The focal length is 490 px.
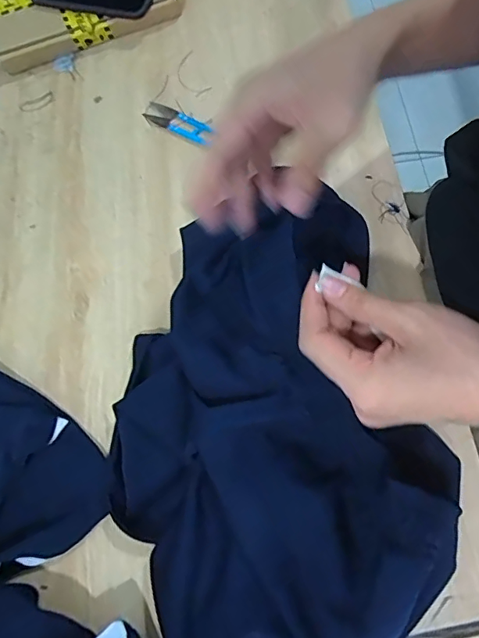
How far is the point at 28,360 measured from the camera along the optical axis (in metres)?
0.53

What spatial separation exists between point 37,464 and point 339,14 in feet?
2.12

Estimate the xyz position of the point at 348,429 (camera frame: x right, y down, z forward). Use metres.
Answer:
(0.095, 0.091, 0.423)

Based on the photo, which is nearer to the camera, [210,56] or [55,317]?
[55,317]

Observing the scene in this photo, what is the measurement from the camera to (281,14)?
0.61 meters

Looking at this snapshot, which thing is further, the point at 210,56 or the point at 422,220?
the point at 210,56

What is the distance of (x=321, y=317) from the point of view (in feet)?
1.04

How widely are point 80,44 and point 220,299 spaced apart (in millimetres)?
419

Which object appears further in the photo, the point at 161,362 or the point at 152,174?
the point at 152,174

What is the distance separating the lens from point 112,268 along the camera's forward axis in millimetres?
545

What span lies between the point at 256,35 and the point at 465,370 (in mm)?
532

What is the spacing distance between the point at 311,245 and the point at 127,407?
0.737 feet

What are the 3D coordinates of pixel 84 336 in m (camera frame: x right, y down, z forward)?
(-0.151, 0.013, 0.525)

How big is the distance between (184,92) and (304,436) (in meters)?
0.44

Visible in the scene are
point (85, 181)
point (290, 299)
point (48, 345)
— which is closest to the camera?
point (290, 299)

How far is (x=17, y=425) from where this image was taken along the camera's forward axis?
0.50 metres

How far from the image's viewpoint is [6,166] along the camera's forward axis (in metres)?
0.60

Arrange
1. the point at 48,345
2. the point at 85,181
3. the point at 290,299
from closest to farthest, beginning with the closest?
the point at 290,299 → the point at 48,345 → the point at 85,181

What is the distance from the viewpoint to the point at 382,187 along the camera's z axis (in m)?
0.52

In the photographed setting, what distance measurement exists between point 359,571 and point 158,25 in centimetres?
66.0

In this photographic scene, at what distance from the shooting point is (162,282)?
53.0 cm

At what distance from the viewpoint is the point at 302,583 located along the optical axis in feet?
1.26

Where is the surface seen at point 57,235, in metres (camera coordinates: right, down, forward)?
(-0.196, -0.096, 0.564)
